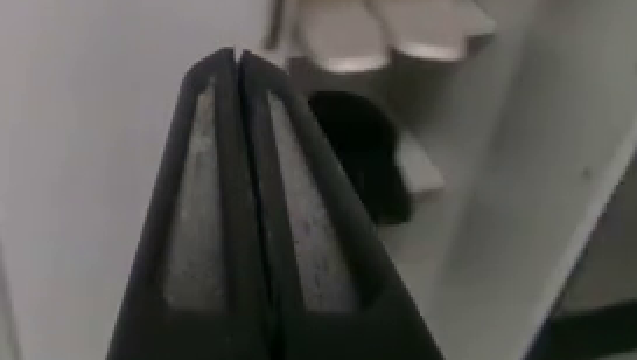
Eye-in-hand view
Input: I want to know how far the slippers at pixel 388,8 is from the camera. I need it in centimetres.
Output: 64.0 centimetres
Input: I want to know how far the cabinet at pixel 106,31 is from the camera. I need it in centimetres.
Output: 45.0 centimetres
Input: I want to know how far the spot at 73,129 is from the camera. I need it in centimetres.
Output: 48.9 centimetres
